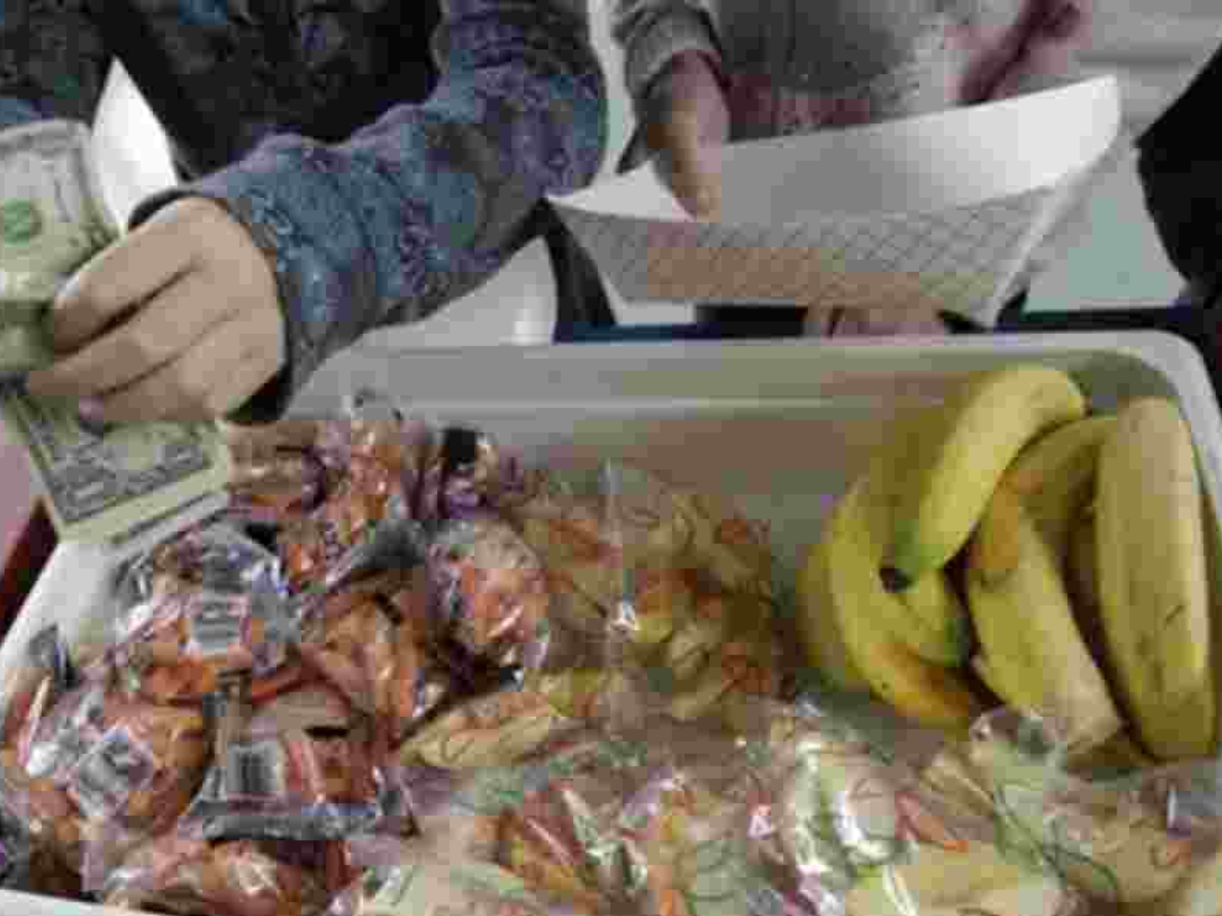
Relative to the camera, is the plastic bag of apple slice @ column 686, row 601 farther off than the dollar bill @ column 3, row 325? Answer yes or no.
Yes.

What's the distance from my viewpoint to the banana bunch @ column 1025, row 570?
About 62.1 cm.

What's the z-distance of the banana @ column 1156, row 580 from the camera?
About 59.9 cm.

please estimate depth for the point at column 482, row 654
About 68.2 cm.

